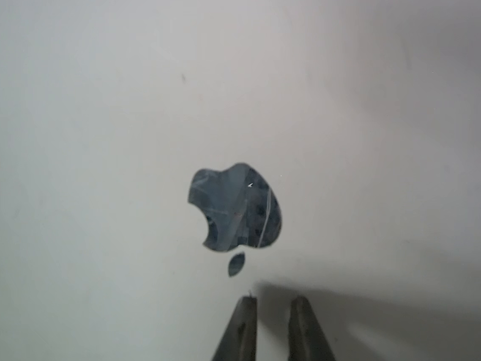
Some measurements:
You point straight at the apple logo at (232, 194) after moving 13 mm left and 28 mm up.
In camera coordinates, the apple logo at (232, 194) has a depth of 104 mm.
